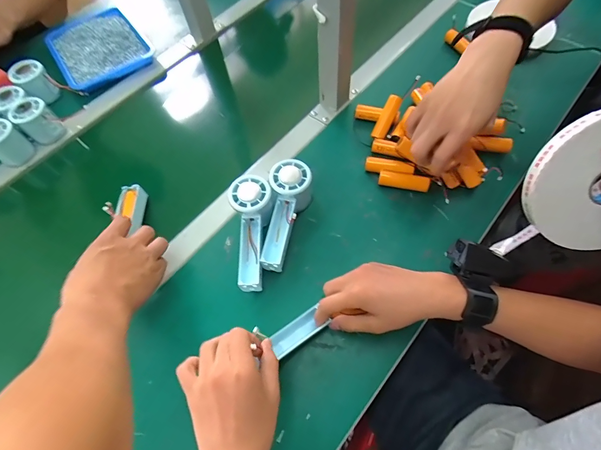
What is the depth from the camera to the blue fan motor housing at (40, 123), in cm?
57.6
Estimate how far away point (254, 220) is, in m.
0.421
